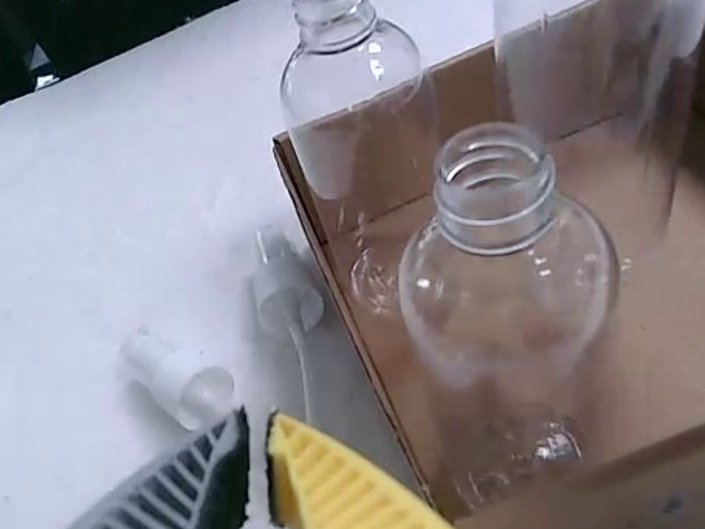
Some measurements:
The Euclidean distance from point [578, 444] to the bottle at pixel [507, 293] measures 0.08 m.
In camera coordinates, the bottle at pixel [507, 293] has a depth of 0.13 m.
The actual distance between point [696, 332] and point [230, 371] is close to 0.15 m.
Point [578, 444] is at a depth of 0.19 m.
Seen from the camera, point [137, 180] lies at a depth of 0.32 m.
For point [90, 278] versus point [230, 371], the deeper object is point [90, 278].
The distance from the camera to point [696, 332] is 0.21 m.
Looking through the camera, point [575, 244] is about 0.13 m away.
